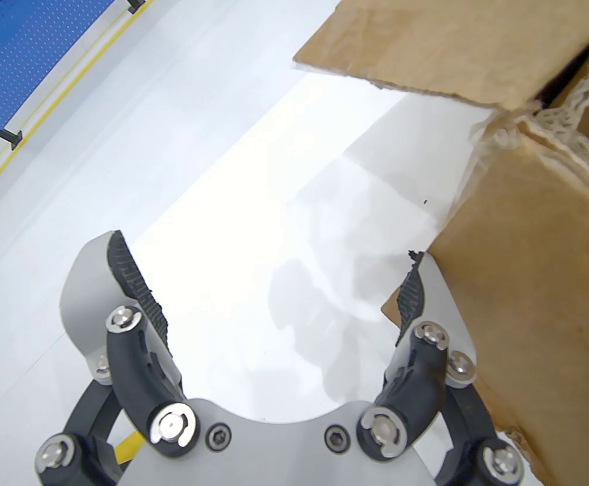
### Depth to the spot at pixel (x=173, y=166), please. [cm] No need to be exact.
The depth is 132 cm.

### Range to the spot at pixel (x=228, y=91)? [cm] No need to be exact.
Its depth is about 133 cm.

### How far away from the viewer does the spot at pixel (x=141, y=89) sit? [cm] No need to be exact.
The depth is 157 cm.

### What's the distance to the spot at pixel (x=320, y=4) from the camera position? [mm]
Roughly 1300 mm.

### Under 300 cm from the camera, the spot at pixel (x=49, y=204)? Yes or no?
Yes

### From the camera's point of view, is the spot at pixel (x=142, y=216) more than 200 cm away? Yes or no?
No

